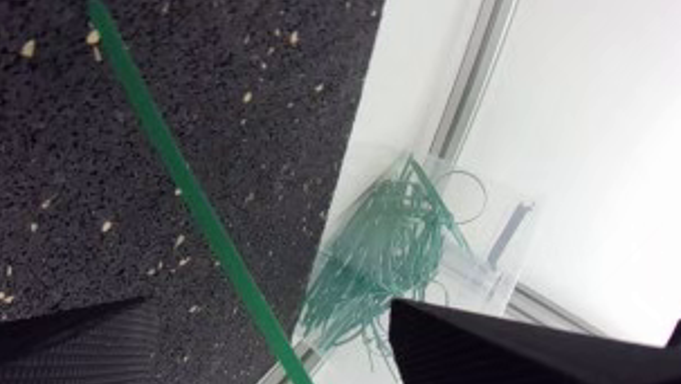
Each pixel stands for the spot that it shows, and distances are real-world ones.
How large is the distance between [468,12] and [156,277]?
47.9 cm

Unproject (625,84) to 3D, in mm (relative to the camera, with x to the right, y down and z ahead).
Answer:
(373, -134, 578)

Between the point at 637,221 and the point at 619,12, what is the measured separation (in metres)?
0.295

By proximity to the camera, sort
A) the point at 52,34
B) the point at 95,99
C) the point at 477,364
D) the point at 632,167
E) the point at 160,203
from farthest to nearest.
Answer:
the point at 632,167 → the point at 160,203 → the point at 95,99 → the point at 52,34 → the point at 477,364

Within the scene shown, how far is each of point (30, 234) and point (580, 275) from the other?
783 mm

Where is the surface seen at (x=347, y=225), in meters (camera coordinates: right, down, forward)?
(0.007, 0.032, 0.487)

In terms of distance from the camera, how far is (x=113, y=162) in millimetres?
163

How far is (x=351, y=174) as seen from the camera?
460 mm

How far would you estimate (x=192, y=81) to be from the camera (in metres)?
0.179

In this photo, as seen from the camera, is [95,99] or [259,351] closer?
[95,99]

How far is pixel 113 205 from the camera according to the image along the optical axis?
17.4 cm

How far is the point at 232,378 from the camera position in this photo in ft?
1.398

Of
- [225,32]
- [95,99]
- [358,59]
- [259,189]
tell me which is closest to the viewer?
[95,99]

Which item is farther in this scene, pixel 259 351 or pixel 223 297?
pixel 259 351

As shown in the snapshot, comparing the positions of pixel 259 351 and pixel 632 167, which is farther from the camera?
pixel 632 167

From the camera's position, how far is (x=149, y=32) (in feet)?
0.483

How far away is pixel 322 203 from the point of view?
1.266 ft

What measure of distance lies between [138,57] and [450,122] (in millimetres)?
606

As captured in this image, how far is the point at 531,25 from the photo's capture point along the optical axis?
24.08 inches

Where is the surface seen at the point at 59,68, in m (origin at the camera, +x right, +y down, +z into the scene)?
(-0.077, -0.034, 0.123)

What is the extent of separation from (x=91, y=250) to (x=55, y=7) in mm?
97

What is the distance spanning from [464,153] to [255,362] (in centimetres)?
45.8

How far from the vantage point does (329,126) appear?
31.9cm
